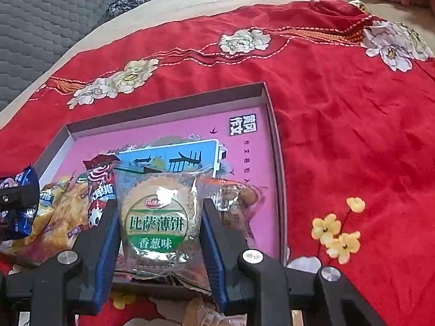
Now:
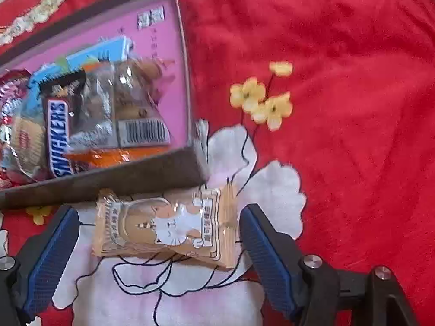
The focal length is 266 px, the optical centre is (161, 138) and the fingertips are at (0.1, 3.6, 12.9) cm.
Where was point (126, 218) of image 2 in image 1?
out of view
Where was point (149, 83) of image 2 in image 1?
[246, 207]
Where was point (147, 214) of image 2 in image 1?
out of view
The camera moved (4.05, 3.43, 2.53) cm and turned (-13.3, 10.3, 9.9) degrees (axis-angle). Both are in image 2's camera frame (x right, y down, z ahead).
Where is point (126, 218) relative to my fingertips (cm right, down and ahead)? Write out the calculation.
Same point in image 1: out of view, so can't triangulate
Depth ≈ 12.6 cm
Right of the camera ≈ -1.7 cm
Down from the camera ≈ 4.0 cm
From the fingertips = (right, down, depth) − fingertips = (-1.7, 4.0, 12.6) − (0.1, 3.6, 12.9) = (-1.8, 0.4, -0.3) cm
Would closing now pinch that exact spot? yes
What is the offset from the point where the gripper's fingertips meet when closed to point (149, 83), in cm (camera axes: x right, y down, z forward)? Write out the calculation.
Same point in image 1: (246, 207)
Lens distortion: too large to triangulate
Depth ≈ 16.7 cm
Right of the camera = (x − centre x) × depth ÷ focal length = (149 − 161) × 16.7 ÷ 266 = -0.8 cm
Down from the camera = (y − centre y) × depth ÷ focal length = (83 − 138) × 16.7 ÷ 266 = -3.5 cm
From the fingertips = (right, down, depth) − fingertips = (-0.8, -3.5, 16.7) − (0.1, 3.6, 12.9) = (-0.9, -7.1, 3.8) cm
Would closing now pinch that exact spot? no
